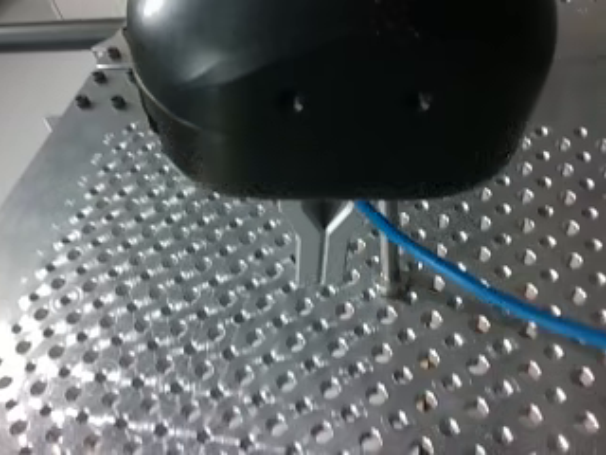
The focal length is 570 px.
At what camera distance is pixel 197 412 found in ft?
0.835

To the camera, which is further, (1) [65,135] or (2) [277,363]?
(1) [65,135]

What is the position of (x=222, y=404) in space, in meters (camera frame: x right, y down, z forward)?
(-0.036, 0.079, 0.253)

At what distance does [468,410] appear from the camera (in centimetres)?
23.7

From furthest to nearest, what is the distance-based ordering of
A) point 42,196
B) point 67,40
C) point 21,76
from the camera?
point 21,76 > point 67,40 > point 42,196

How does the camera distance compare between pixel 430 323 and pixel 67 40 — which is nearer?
pixel 430 323

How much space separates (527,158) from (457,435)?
0.531 ft

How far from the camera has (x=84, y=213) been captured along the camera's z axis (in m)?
0.349

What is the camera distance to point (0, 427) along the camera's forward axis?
10.30 inches

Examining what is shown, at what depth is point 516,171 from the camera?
1.037ft

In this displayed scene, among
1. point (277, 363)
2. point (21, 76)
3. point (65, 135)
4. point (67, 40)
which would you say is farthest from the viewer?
point (21, 76)

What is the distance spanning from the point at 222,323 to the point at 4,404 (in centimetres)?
11.1

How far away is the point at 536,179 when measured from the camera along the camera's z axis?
31.0cm

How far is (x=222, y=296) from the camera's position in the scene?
0.293m

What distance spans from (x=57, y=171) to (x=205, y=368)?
190 mm

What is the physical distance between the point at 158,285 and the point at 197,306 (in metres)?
0.028

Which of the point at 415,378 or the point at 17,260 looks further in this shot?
the point at 17,260

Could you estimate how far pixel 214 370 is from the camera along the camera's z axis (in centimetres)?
26.5

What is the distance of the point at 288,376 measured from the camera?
25.9 cm

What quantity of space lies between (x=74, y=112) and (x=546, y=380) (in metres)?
0.354

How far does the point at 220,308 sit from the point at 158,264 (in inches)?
1.95

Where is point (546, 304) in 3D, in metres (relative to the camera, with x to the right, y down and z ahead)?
(0.109, 0.034, 0.262)

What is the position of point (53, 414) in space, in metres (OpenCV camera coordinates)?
(-0.116, 0.087, 0.263)
